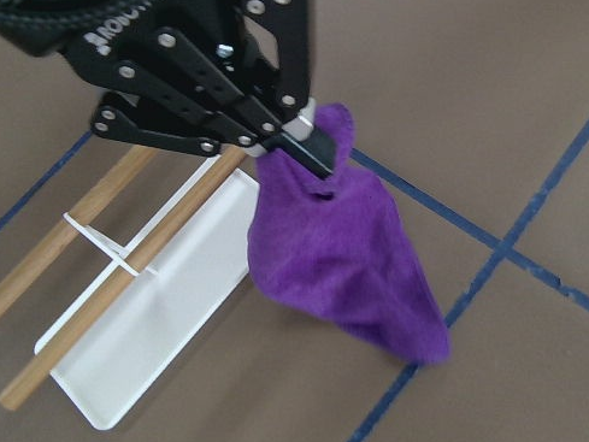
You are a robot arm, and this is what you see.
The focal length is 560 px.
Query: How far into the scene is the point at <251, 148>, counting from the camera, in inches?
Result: about 10.1 in
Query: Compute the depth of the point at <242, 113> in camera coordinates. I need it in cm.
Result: about 23.2 cm
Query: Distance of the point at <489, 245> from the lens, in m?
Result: about 0.455 m
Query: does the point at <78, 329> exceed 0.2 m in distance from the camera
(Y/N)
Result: Y
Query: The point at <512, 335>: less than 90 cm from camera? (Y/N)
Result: Y
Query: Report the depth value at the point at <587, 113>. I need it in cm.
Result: about 47.6 cm
